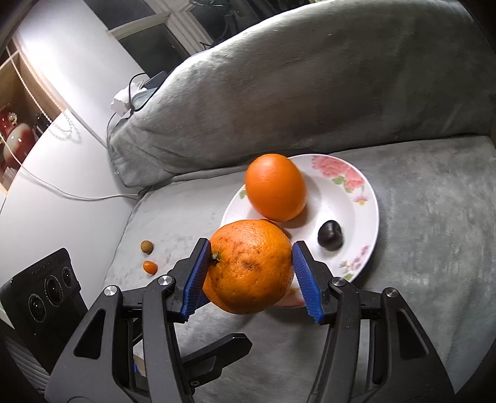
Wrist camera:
Q1. Towing the big rough orange @ (250, 273) and the dark fruit @ (329, 237) away from the lens together, is the big rough orange @ (250, 273) the trailing one?
A1. yes

Q2. If a second camera were placed far out along the first camera's view direction, facing back at it, which object would it see as more distant, the big rough orange @ (250, 273) or the dark fruit @ (329, 237)?
A2. the big rough orange

Q3. Laying a cloth over one half of the frame, left or right, which half leaves the part of the flowered white plate @ (340, 193) uncovered?
A3. left

Q4. Should a rope on the dark fruit @ (329, 237) be pulled leftwards to centre it in the frame?
A4. yes

